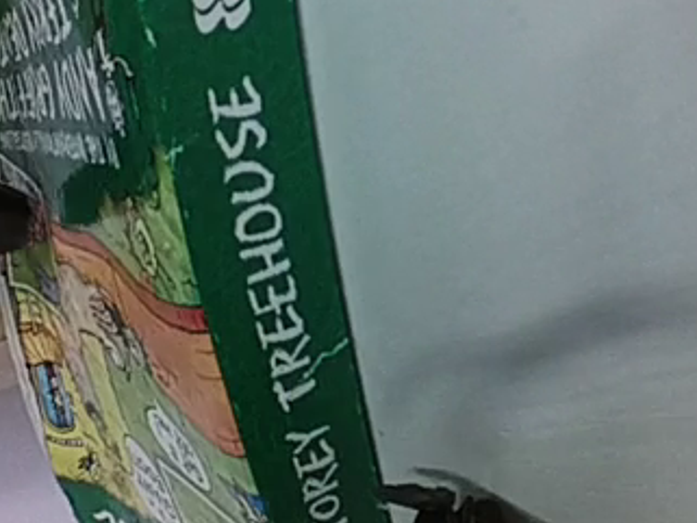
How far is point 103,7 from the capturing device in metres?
0.09

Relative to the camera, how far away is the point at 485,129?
72 mm

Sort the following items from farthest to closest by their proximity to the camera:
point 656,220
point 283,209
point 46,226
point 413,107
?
point 46,226, point 283,209, point 413,107, point 656,220

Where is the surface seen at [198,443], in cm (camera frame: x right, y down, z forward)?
(-2.6, 3.1, 12.3)

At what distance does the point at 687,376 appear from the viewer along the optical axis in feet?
0.20

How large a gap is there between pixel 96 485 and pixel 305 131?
0.438ft

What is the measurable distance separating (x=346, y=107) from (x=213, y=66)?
0.059 feet

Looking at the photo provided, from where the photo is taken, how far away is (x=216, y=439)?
116 millimetres

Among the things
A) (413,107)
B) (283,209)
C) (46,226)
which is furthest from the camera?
(46,226)

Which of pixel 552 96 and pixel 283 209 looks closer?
pixel 552 96

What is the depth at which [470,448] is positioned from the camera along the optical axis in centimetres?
9.6

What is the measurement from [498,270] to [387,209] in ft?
0.06

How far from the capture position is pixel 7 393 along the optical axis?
0.56m

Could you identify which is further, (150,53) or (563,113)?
(150,53)

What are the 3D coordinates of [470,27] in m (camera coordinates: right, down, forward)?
(0.012, -0.023, 0.069)

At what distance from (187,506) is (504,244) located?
0.313 feet

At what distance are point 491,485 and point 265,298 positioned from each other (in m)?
0.04

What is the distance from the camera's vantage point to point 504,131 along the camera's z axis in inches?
2.75

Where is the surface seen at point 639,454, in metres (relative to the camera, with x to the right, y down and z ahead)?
(0.029, 0.021, 0.070)

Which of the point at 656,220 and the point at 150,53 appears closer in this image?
the point at 656,220

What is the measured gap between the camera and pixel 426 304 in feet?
0.30

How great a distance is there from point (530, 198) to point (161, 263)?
5.6 cm

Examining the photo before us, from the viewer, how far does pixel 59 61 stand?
0.11 m
